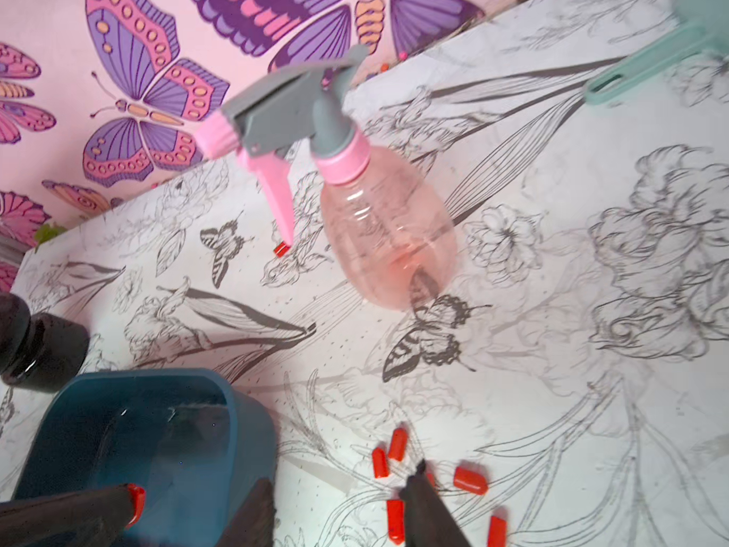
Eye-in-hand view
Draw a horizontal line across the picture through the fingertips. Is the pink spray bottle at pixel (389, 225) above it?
yes
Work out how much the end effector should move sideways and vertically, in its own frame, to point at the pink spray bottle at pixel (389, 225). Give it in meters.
right by 0.028, up by 0.026
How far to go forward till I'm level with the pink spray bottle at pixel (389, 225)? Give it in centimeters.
14.5
